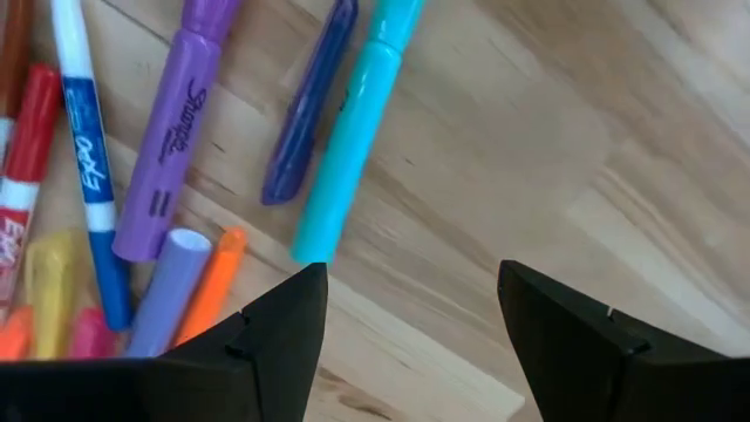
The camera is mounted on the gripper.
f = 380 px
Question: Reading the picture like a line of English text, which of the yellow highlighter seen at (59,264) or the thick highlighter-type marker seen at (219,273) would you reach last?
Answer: the thick highlighter-type marker

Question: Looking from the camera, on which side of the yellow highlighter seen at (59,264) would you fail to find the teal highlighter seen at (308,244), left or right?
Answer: left

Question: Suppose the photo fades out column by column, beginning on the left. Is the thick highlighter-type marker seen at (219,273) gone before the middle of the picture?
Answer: yes

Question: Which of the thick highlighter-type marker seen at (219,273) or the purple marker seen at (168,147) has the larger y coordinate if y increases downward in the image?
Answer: the thick highlighter-type marker

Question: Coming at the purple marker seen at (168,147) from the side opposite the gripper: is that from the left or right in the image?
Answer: left

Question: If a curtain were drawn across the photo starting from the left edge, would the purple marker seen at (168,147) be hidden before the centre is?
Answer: yes

